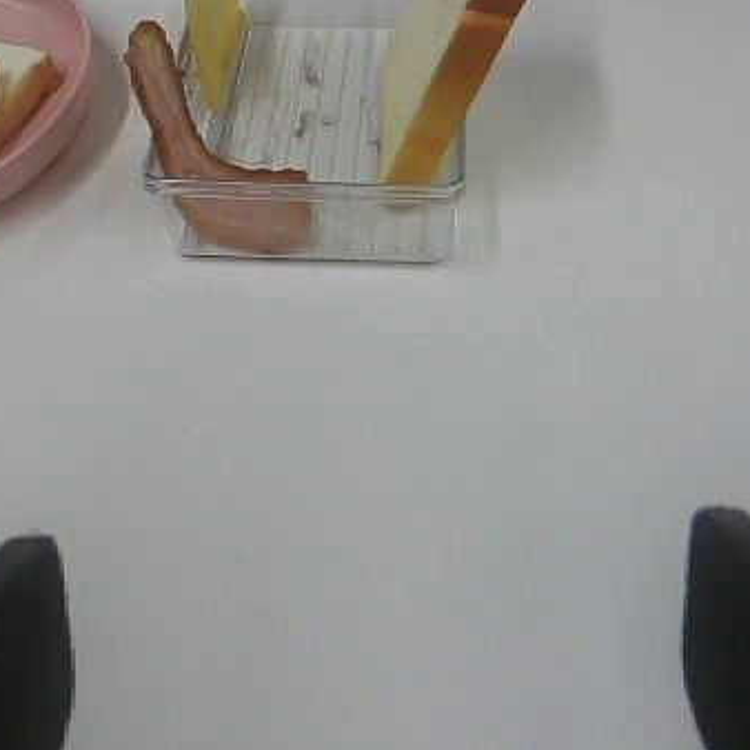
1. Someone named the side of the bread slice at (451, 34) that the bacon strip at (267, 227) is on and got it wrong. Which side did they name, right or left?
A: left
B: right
B
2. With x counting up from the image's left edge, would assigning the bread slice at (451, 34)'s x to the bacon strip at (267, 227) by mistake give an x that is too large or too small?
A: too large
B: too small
A
